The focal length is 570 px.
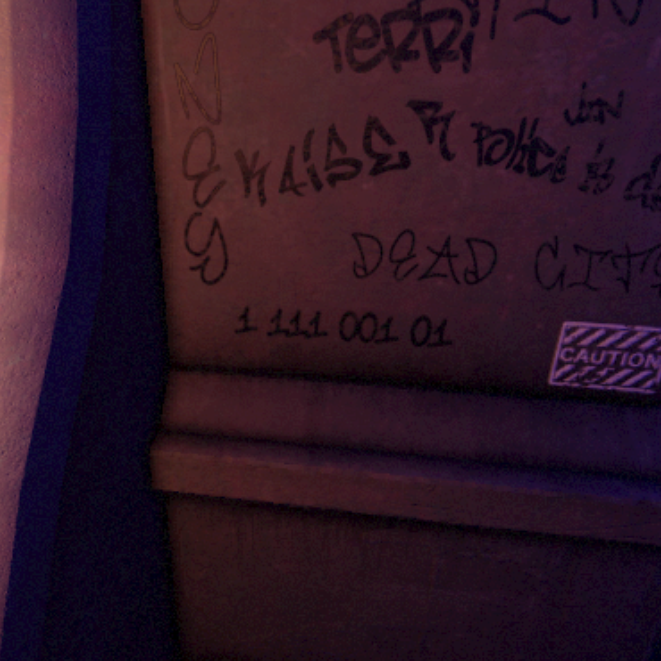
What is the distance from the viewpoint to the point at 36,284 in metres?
2.98

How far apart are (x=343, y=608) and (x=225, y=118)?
4.92 meters

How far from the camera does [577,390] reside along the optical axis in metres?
5.29

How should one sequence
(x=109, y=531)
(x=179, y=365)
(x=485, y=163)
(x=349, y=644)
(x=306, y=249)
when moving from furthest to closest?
1. (x=349, y=644)
2. (x=179, y=365)
3. (x=306, y=249)
4. (x=485, y=163)
5. (x=109, y=531)

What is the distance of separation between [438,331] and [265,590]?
3327 millimetres

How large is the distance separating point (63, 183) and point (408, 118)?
2.68 metres

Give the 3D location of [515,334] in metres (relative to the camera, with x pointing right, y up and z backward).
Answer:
(1.59, -0.07, -5.17)

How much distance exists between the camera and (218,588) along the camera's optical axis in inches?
235

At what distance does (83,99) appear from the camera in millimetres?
3214

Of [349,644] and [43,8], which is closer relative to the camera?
[43,8]

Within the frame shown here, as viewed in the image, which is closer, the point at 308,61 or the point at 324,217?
the point at 308,61

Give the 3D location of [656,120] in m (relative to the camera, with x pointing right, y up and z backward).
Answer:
(2.33, 1.48, -4.54)

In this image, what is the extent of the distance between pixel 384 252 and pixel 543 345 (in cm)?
162

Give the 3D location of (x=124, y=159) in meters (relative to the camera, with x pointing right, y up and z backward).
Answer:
(-1.57, 1.26, -4.32)

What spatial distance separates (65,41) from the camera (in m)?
3.11

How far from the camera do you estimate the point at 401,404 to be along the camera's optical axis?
5.34 meters

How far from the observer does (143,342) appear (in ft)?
15.9

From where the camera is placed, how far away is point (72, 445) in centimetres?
368

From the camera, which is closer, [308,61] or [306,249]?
[308,61]

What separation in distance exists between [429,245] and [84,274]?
2.83 m

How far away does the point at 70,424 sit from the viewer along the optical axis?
3.18m

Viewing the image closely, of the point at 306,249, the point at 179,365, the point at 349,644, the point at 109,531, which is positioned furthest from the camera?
the point at 349,644

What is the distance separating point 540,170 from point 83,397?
382 cm
